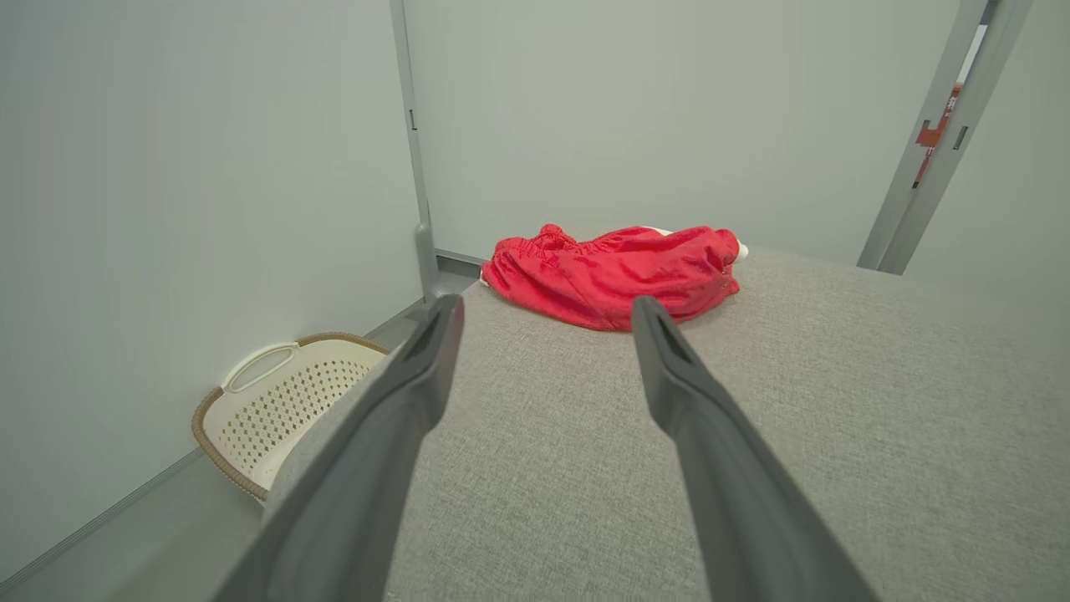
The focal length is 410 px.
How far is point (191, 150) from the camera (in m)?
0.470
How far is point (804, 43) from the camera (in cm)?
62.2
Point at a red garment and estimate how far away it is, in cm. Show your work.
Location: (578, 281)
Endpoints: (482, 275), (735, 279)
Apparent size = sqrt((735 - 482)**2 + (279 - 275)**2) = 253 px
True size ~ 23.1 cm
Distance from the camera = focal length * true size / apparent size = 410 * 23.1 / 253 = 37.4 cm
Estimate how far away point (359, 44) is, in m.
0.625
